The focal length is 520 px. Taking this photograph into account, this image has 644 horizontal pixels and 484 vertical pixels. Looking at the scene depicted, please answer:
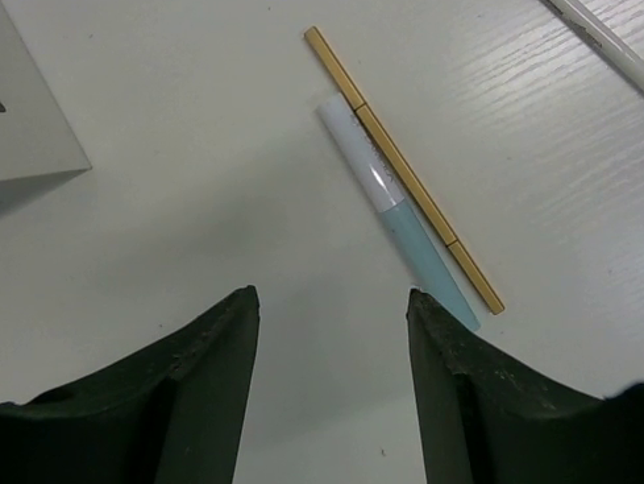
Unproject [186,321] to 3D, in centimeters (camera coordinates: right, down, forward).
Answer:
(-7.0, 4.1, 27.1)

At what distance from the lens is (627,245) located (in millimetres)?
218

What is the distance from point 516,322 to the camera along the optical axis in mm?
236

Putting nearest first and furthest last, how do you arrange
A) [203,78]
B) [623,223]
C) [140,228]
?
[623,223]
[203,78]
[140,228]

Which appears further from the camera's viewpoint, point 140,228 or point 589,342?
point 140,228

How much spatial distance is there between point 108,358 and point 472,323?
0.19 meters

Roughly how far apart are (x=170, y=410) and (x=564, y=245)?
19.4 cm

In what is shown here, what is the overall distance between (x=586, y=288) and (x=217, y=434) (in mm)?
183

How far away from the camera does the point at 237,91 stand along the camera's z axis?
238mm

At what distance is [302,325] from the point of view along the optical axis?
258 millimetres

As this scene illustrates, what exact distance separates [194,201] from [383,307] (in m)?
0.10

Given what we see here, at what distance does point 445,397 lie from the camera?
0.09 metres

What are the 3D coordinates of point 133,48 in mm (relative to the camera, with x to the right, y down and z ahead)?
(-88, -90, 244)

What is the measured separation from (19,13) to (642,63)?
0.925ft

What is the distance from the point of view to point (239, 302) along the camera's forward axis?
0.441 ft

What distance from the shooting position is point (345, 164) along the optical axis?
0.24 metres

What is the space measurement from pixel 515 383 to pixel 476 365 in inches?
0.40

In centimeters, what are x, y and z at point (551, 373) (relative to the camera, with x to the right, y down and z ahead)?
(10.9, 6.3, 23.9)

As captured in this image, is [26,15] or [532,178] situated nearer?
[532,178]

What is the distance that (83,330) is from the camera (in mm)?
285

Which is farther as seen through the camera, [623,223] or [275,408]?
[275,408]

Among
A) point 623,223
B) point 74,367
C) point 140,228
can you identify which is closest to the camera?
point 623,223

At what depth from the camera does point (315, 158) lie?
238 millimetres
